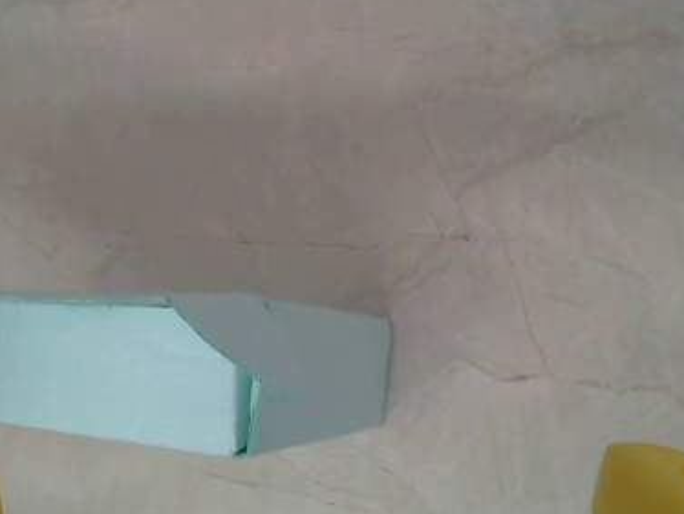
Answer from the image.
The depth of the spot at pixel (202, 266) exceeds that of the spot at pixel (328, 383) by 3.6 inches.
In camera coordinates, the spot at pixel (79, 174) has a depth of 14.0 inches.
Looking at the spot at pixel (214, 202) and the spot at pixel (15, 324), what sits nearer the lens is the spot at pixel (15, 324).
